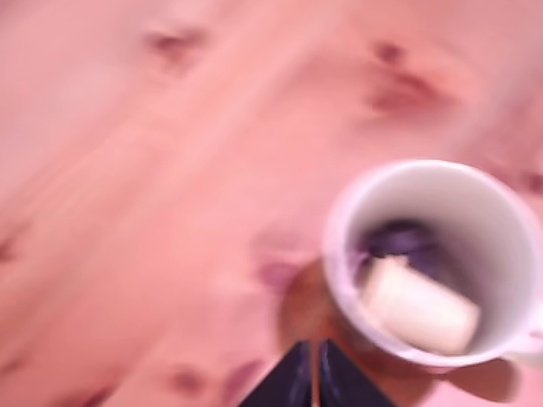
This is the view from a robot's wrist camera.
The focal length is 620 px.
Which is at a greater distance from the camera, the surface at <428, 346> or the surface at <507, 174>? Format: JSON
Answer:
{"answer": "surface at <507, 174>"}
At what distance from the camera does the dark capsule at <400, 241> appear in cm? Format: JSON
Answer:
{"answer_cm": 28}
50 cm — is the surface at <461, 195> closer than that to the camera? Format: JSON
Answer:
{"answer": true}
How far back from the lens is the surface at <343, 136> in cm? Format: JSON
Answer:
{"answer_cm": 34}
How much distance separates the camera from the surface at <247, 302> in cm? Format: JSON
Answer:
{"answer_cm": 30}
